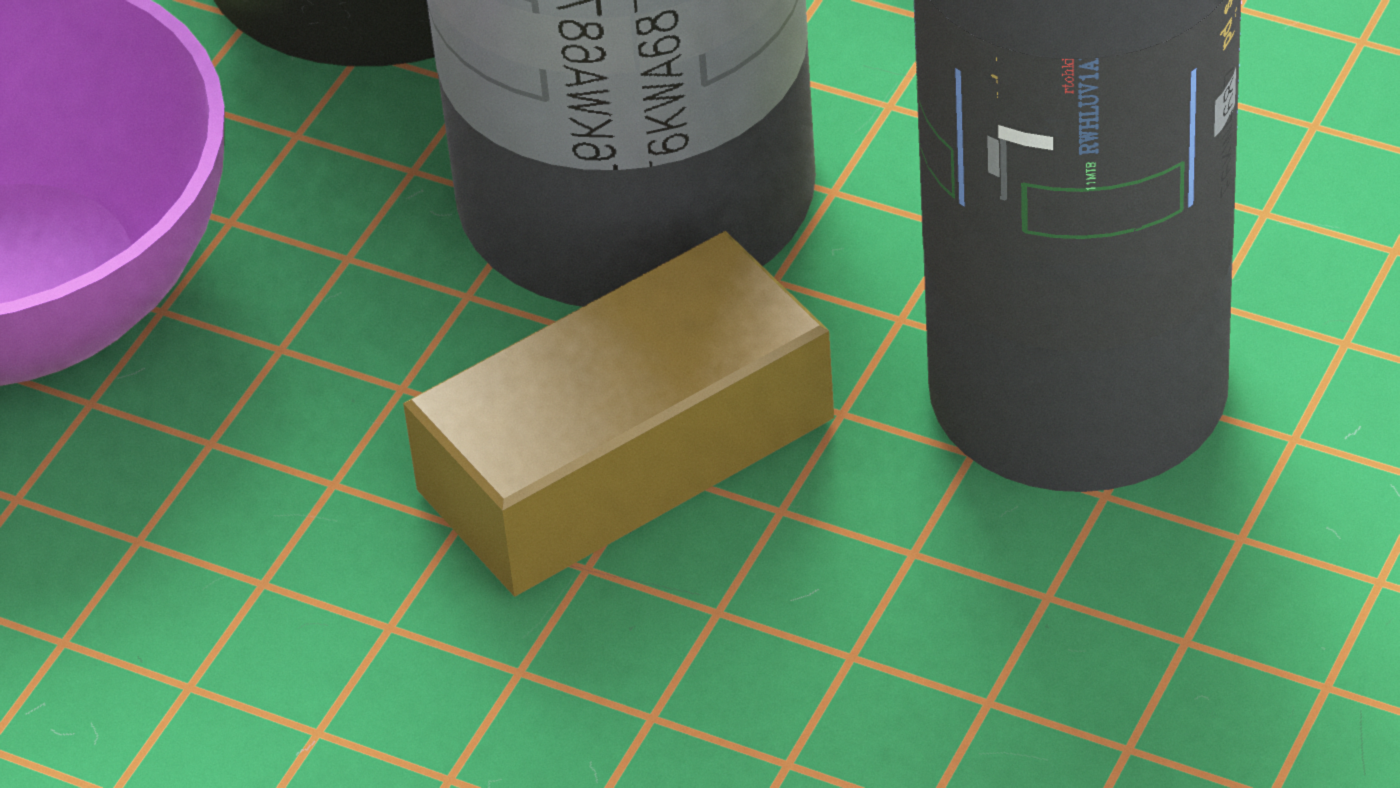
In this picture, how far from the camera is the block at (x=620, y=411)?
Close to 88.5cm.

In this picture, how far from the camera is pixel (x=1205, y=342)?
Close to 88.7cm.

In this picture, how far from the camera is pixel (x=689, y=157)?
Close to 91.5cm.

In this picture, how far from the camera is pixel (x=870, y=668)?
Close to 87.3cm.

In this picture, how far from the camera is pixel (x=1009, y=498)?
Close to 90.1cm.

In this picture, how far from the camera is pixel (x=413, y=349)?
Close to 93.9cm.

Next, the distance between the block at (x=620, y=411) and pixel (x=1009, y=498).
Roughly 7.9cm in a straight line.

Is pixel (x=6, y=286) less than 200cm from the camera?
Yep.

